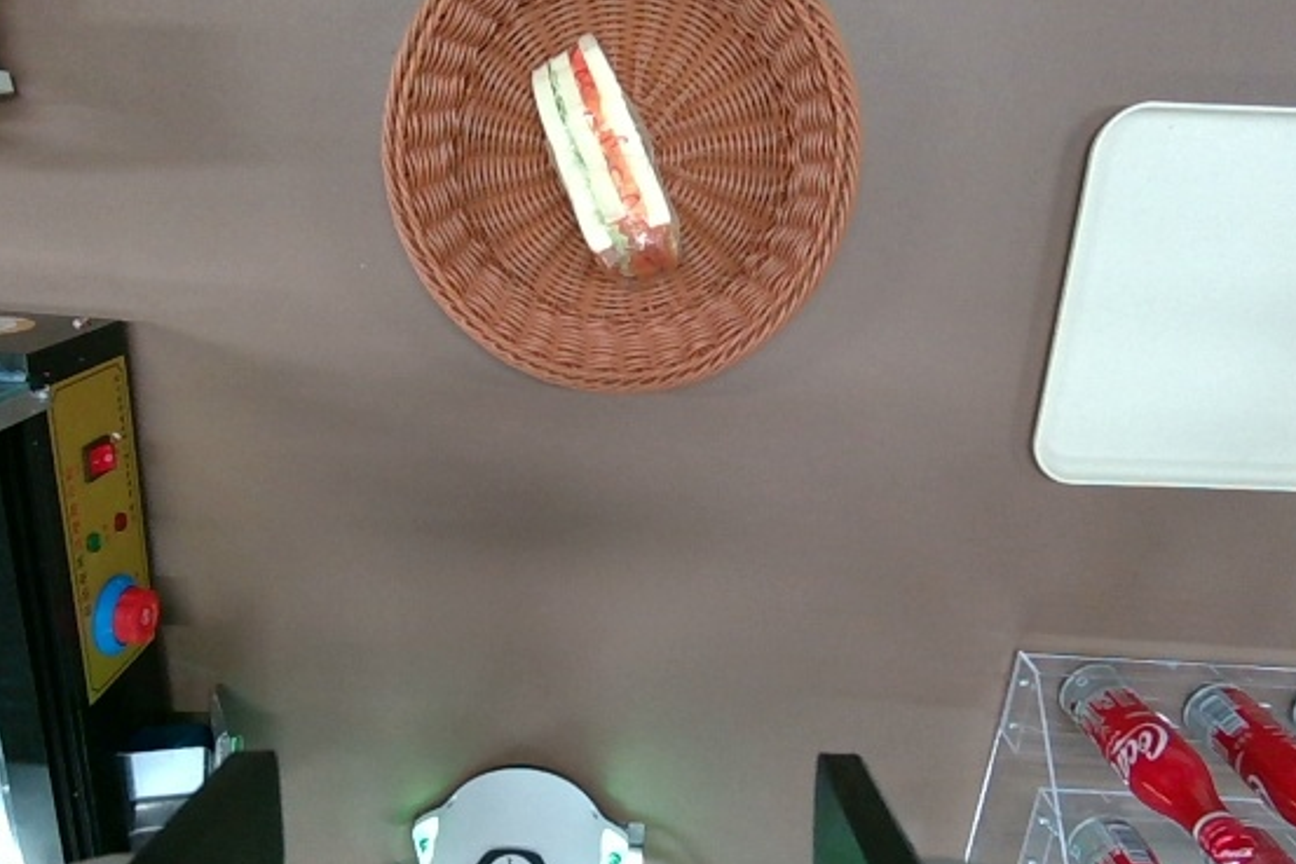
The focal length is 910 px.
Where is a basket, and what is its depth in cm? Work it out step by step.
Position in the image: (718, 36)
Edges: (385, 146), (858, 146)
Size in the image = 858 - 385 = 473 px
Real size ≈ 28.8 cm
Distance = focal length × real size / size in the image = 910 × 28.8 / 473 = 55.4 cm
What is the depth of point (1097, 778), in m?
0.77
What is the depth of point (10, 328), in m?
0.59
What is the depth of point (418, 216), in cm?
57.6
